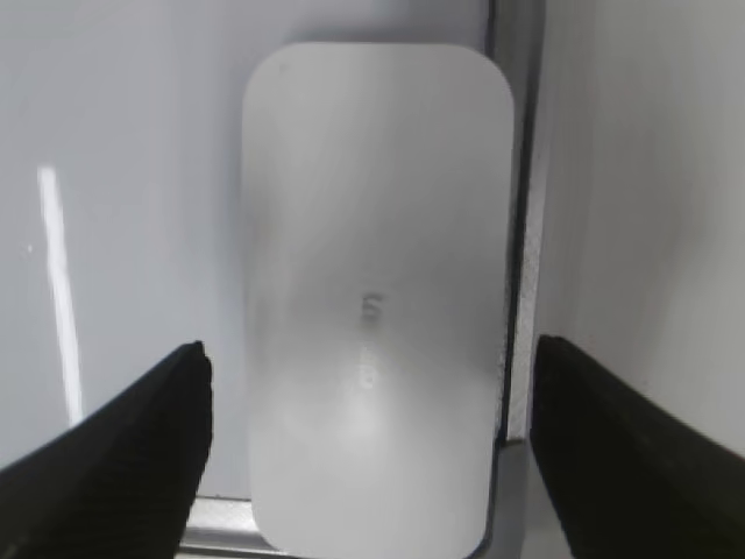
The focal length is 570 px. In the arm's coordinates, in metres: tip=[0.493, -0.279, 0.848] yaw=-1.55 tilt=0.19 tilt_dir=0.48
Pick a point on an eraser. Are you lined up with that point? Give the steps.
Eraser: at (375, 292)
Spot straight below the gripper: (375, 338)
Offset right in the image ≈ 0.000 m
Offset up in the image ≈ 0.012 m
Image right, in the arm's axes = (cos(yaw), sin(yaw)) = (cos(-1.55), sin(-1.55)) = (0.021, -1.000)
Image up, in the arm's axes = (-sin(yaw), cos(yaw)) = (1.000, 0.021)
Move = offset right · image right + offset up · image up = 0.000 · (0.021, -1.000) + 0.012 · (1.000, 0.021) = (0.012, 0.000) m
Goal = tip + move = (0.493, -0.279) + (0.012, 0.000) = (0.505, -0.279) m
Length of the move = √(0.012² + 0.000²) = 0.012 m
Lined up (within 0.02 m)? 0.012 < 0.02, so yes
